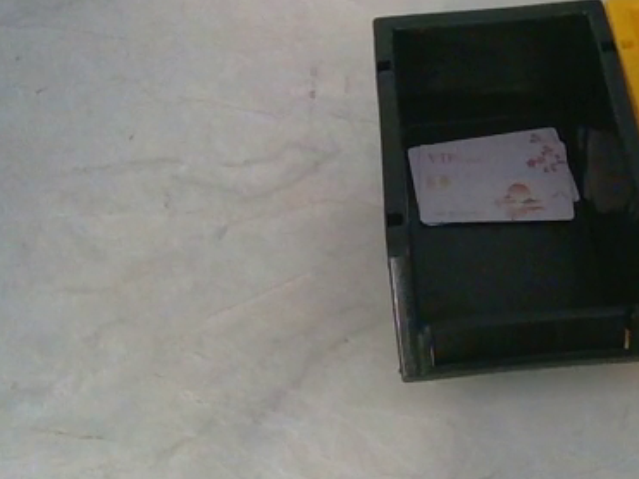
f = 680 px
Would you say the surface at 104,136 lies more than 19 cm from where the camera is? Yes
I need to know: is the surface at 300,331 over 20 cm from the camera? Yes
what depth is the surface at 374,355 at Maybe 34.7 cm.
Where along the depth axis is the surface at 419,205, counting from the camera? 38.1 cm.
